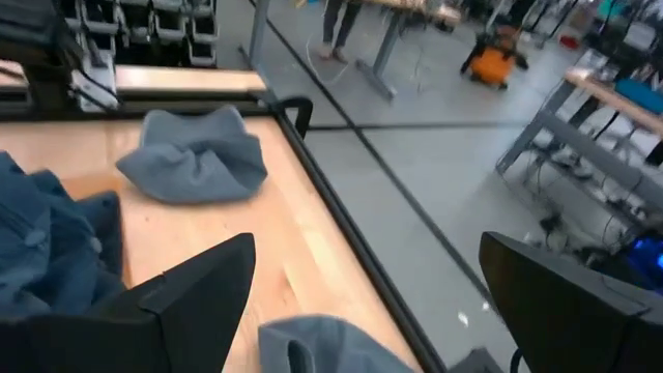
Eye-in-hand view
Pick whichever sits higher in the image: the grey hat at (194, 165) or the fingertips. The grey hat at (194, 165) is higher in the image.
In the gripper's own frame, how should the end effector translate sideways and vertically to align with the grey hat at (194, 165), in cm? It's 21.7 centimetres left and 8.6 centimetres down in the gripper's frame.
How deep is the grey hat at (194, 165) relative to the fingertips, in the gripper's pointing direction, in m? Roughly 0.377 metres ahead of the tips.
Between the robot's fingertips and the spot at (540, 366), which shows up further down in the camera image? In the camera image, the spot at (540, 366) appears further down.
